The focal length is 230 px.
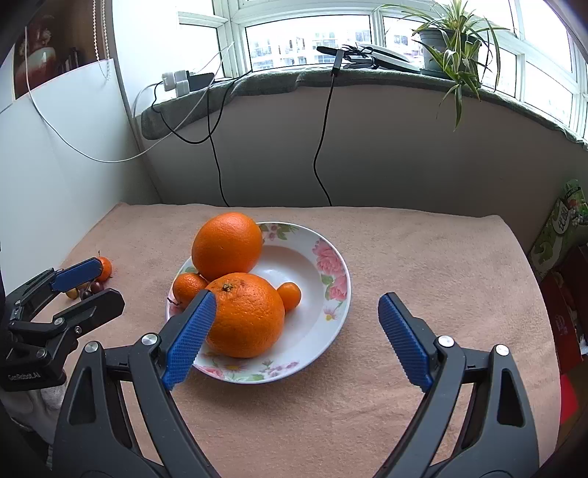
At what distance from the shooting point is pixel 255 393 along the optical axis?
0.483ft

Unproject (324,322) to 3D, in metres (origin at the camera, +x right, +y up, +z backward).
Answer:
(0.023, -0.073, -0.173)

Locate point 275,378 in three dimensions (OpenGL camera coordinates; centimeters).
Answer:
(-1.4, -10.2, -13.3)

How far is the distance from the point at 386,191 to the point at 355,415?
15.72 inches

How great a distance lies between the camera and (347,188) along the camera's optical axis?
0.44m

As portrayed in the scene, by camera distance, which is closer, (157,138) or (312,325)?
(312,325)

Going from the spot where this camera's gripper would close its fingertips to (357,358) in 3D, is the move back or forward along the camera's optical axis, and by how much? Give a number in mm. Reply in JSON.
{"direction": "forward", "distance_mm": 35}

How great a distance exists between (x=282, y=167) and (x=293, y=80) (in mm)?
176

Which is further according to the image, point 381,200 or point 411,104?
point 381,200

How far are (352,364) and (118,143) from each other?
0.66m

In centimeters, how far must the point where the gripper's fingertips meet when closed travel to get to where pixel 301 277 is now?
9.8

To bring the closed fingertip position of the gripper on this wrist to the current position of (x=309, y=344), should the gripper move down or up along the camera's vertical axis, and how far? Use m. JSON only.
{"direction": "down", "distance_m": 0.050}

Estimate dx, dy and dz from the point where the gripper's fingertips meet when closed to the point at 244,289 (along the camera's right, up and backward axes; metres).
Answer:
(-0.039, -0.006, -0.032)

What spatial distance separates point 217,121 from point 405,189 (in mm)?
394

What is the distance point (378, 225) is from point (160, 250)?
1.040 feet

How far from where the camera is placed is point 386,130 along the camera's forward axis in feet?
1.16

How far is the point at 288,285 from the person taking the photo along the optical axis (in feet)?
0.65

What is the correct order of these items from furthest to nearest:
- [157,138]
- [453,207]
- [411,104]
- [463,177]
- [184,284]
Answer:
[157,138] > [453,207] > [463,177] > [411,104] > [184,284]

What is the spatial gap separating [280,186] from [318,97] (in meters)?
0.20

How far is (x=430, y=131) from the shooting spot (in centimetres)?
33.1

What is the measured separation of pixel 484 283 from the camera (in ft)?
0.62

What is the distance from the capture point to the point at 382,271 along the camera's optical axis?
9.07 inches

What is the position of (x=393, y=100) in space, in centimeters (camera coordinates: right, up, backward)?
(16.9, 22.8, -31.6)

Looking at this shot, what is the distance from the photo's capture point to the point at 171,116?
40.9 centimetres

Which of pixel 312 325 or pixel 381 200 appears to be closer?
pixel 312 325

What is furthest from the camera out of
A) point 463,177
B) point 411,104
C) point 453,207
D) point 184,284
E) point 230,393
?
point 453,207

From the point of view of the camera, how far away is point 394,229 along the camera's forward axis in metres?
0.28
